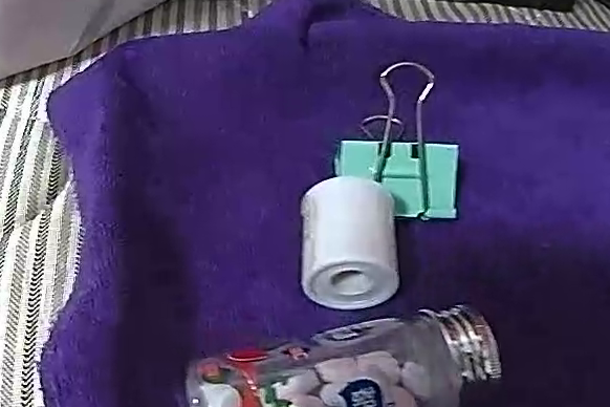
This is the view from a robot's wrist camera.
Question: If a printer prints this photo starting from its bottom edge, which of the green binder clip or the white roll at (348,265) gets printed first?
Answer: The white roll

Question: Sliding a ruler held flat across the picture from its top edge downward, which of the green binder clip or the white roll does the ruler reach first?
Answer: The green binder clip

